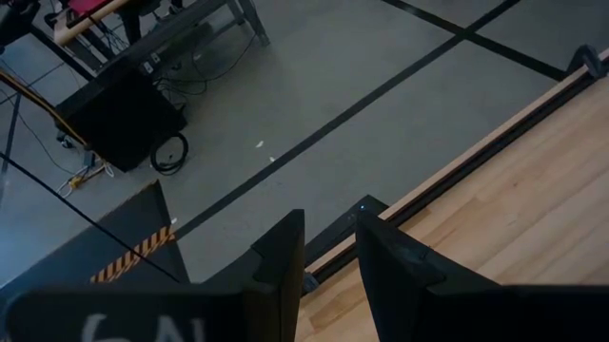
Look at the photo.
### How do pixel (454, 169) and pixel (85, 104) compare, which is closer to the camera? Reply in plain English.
The nearer one is pixel (454, 169).

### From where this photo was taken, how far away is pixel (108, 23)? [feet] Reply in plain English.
8.3 feet, roughly.

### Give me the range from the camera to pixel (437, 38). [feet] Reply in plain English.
6.6 feet or so.

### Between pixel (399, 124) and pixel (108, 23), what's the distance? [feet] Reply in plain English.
Best guess: 8.2 feet.

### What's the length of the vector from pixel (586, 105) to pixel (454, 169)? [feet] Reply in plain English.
Somewhere around 0.9 feet.

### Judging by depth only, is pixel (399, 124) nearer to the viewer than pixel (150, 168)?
Yes.

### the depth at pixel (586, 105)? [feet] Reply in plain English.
Looks like 1.9 feet.

